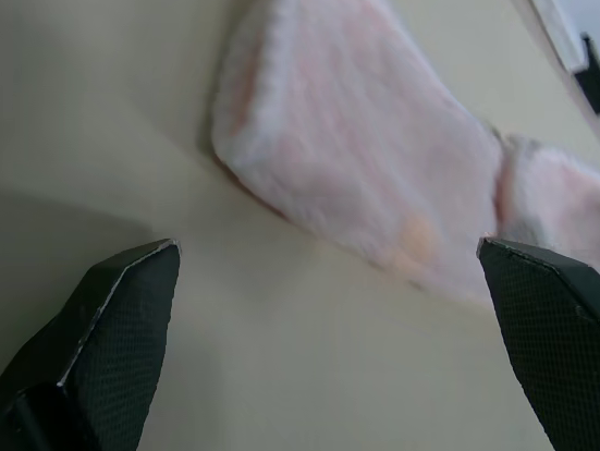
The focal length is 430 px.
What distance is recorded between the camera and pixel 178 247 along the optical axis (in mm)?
100

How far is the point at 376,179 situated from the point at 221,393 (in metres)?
0.09

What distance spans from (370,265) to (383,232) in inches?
0.51

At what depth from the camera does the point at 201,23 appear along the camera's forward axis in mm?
124

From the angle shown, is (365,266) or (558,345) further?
(365,266)

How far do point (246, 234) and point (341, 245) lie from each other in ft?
0.13

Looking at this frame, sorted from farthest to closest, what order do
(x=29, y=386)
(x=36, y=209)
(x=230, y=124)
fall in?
1. (x=230, y=124)
2. (x=36, y=209)
3. (x=29, y=386)

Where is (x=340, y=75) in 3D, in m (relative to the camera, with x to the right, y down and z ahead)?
(0.014, -0.052, 0.149)

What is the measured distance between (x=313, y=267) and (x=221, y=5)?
8.6 centimetres

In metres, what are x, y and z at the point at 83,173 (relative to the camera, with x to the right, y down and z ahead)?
(-0.047, -0.011, 0.091)

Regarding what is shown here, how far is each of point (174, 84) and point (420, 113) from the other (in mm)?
115

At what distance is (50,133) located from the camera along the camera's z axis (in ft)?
0.29

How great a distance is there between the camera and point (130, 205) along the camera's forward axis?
0.320 ft

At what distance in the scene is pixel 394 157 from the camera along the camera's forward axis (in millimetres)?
166

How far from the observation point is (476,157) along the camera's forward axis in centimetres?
21.9

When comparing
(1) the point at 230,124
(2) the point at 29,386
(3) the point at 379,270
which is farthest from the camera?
(3) the point at 379,270

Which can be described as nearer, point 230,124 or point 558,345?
point 558,345

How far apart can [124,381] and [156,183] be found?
0.05m

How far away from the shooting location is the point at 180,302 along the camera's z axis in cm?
10.0

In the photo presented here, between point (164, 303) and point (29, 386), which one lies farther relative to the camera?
point (164, 303)

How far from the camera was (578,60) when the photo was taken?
66.9 centimetres

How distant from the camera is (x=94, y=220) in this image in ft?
0.30

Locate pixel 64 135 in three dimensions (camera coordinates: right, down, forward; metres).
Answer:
(-0.051, -0.020, 0.091)
